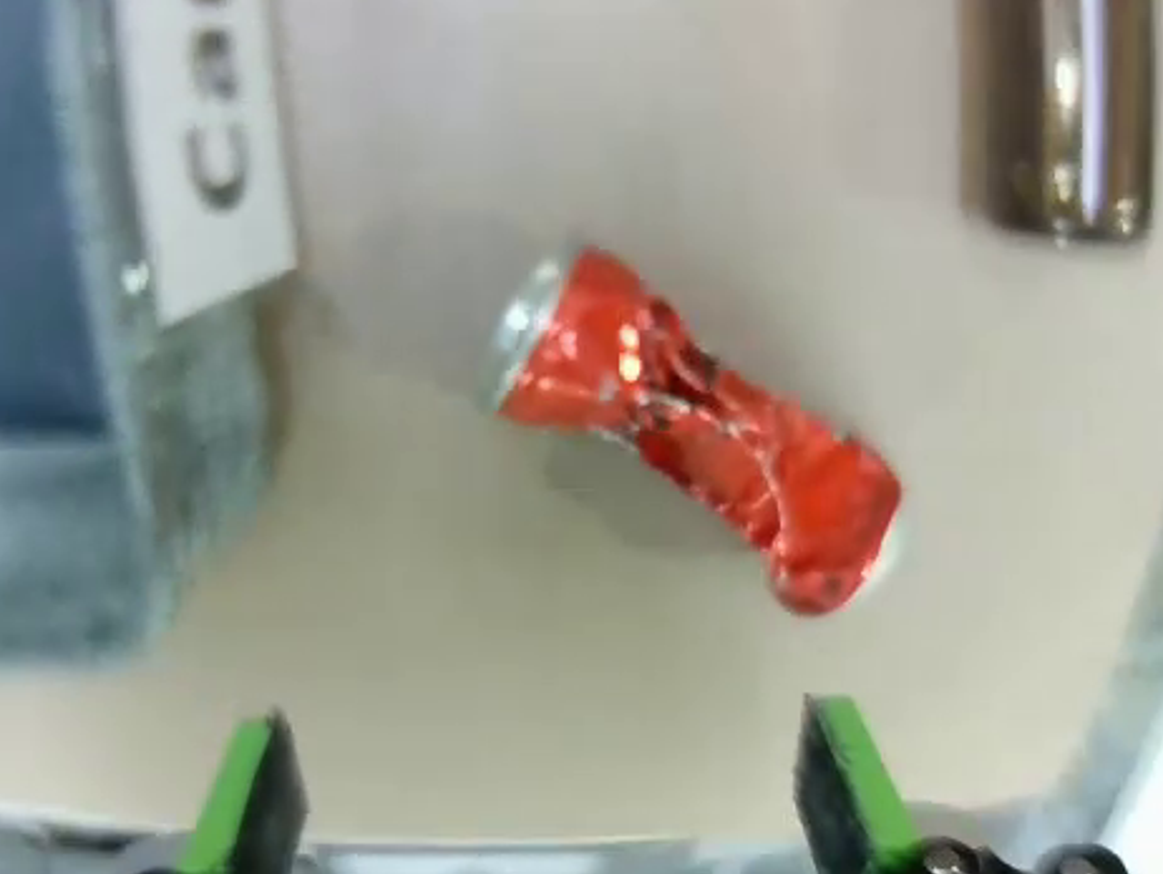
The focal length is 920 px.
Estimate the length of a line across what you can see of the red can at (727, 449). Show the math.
Real size ≈ 12.3 cm
Endpoints: (512, 305), (880, 552)
Apparent size = √((880 − 512)² + (552 − 305)²) = 443 px
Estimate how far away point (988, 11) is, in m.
0.229
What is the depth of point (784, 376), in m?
0.271
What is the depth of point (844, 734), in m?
0.117
